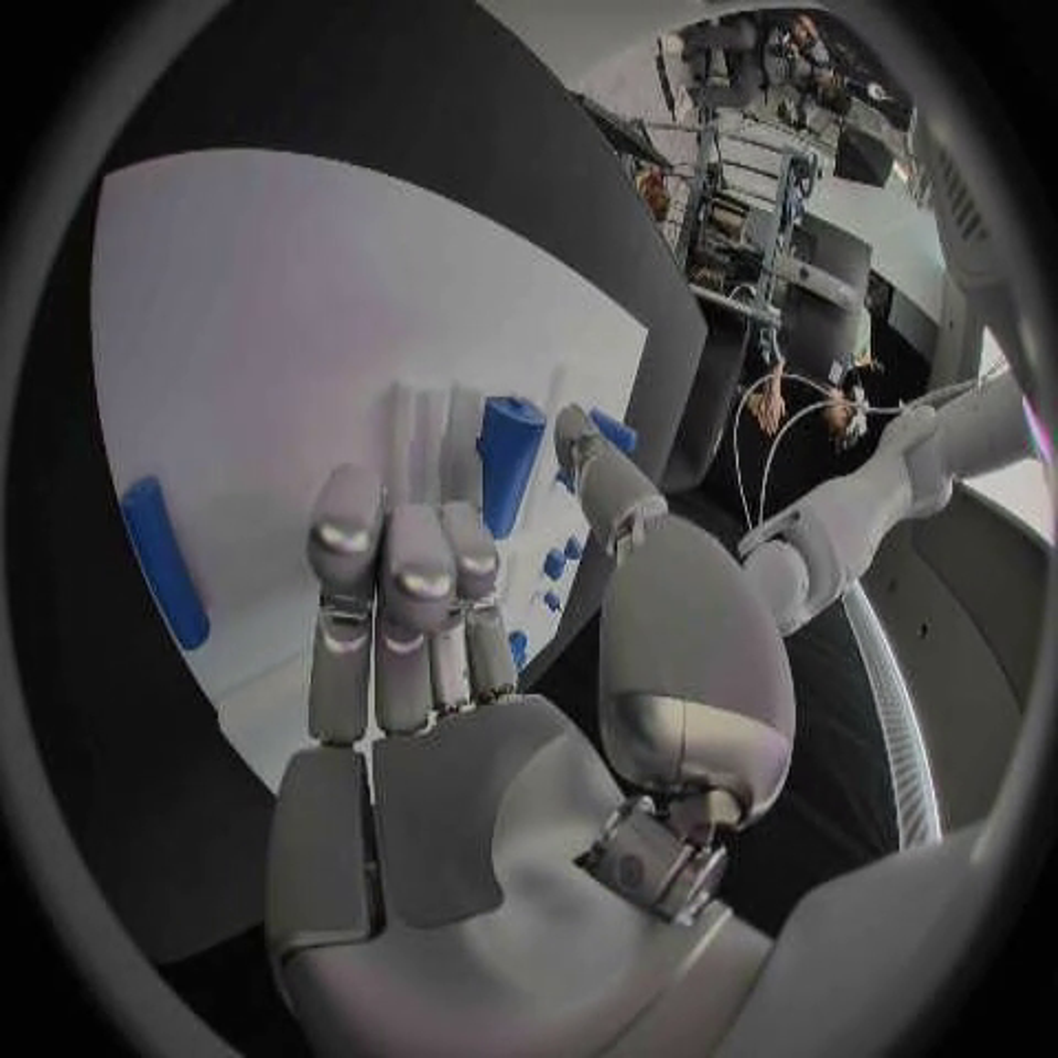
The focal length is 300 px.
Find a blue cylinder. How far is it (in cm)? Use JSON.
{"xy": [512, 428], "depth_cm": 13.6}
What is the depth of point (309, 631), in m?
0.127
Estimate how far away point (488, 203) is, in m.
0.106
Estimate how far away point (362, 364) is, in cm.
10.1
